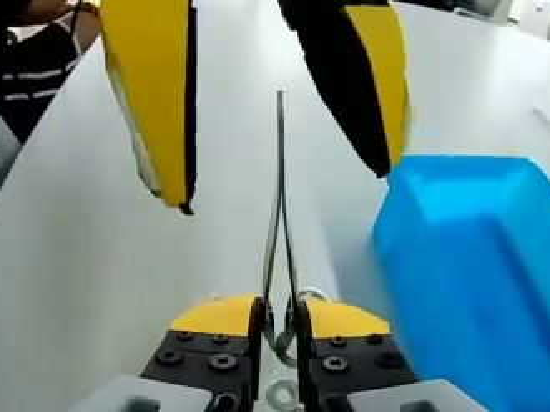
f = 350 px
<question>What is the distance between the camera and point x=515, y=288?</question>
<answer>Point x=515, y=288 sits about 18.2 cm away.</answer>
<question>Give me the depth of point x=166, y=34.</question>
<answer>6.7 cm, roughly.</answer>
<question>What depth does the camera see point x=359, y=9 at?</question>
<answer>The camera is 8.5 cm from point x=359, y=9.</answer>
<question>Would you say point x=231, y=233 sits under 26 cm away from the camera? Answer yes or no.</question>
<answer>yes</answer>
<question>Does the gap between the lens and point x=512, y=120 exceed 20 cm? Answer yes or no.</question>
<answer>yes</answer>
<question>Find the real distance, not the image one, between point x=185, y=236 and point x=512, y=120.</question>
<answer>Looks like 37.4 cm.</answer>
